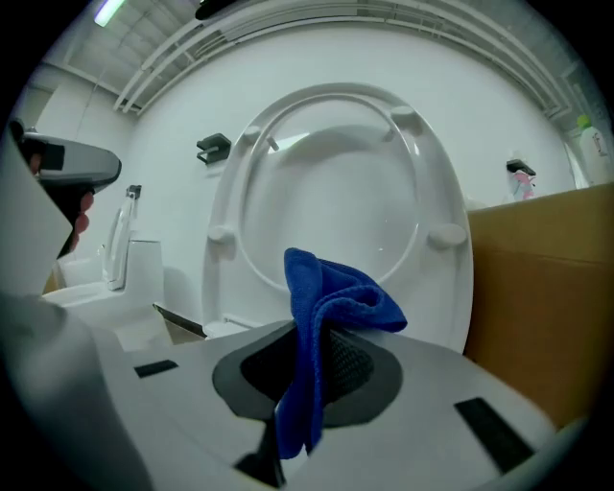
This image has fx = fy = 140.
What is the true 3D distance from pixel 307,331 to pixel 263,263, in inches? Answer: about 6.9 inches
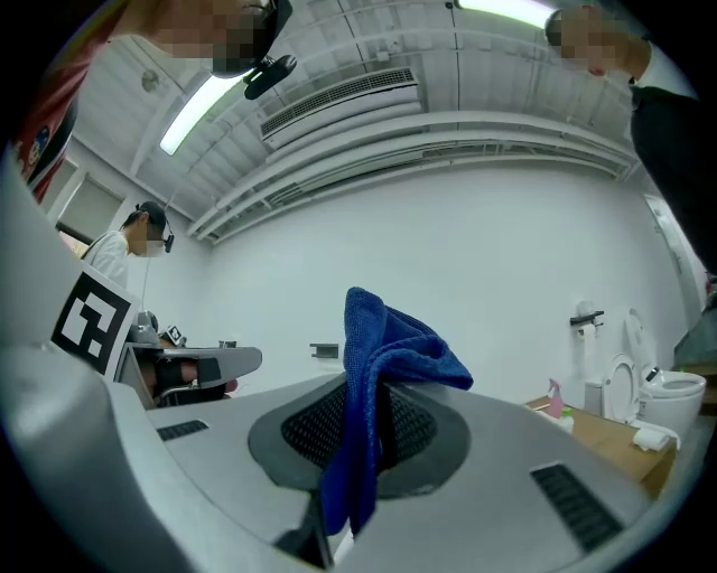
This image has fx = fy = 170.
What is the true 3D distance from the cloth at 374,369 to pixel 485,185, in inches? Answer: about 72.7 inches
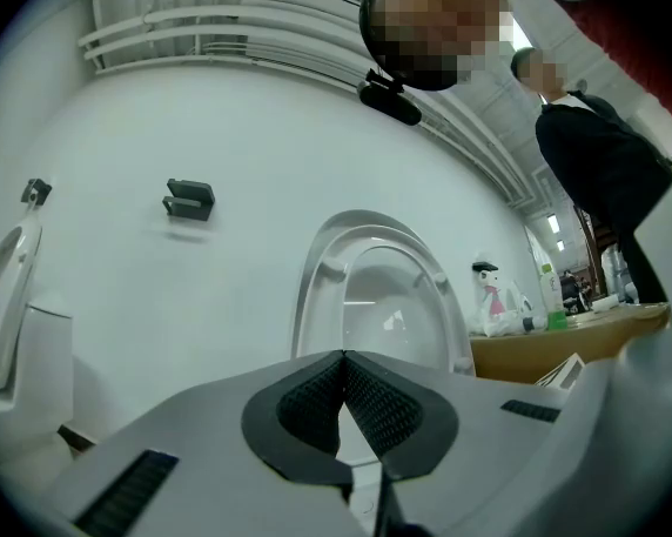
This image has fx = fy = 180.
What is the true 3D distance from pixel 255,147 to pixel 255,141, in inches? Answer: about 2.0 inches
